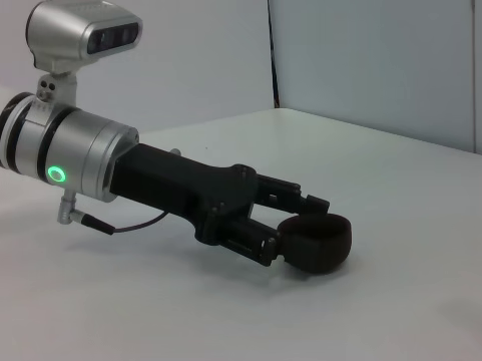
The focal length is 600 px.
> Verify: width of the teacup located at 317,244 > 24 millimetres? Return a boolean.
True
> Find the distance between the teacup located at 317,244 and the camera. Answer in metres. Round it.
It's 0.40 metres away.
